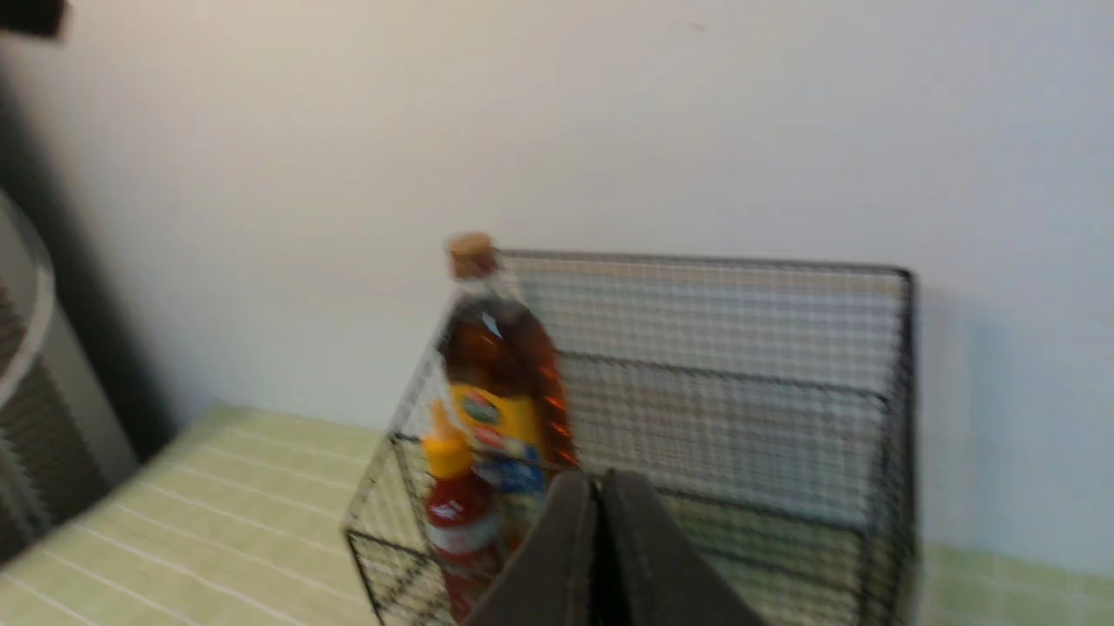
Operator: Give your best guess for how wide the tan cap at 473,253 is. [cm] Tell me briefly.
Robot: Around 3.0 centimeters, I'd say.
